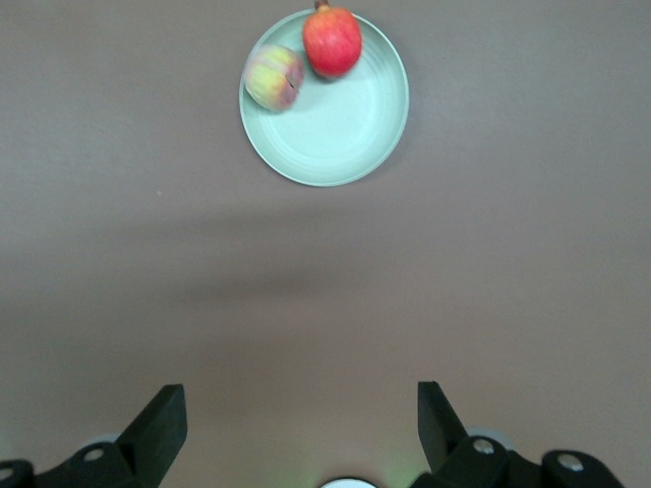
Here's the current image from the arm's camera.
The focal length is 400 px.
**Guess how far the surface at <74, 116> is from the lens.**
About 22.4 in.

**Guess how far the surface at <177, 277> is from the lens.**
About 24.5 in.

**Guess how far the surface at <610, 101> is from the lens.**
About 20.6 in.

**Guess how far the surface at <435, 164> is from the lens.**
About 22.0 in.

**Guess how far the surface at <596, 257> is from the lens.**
About 22.7 in.

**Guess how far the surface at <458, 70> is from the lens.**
About 20.8 in.

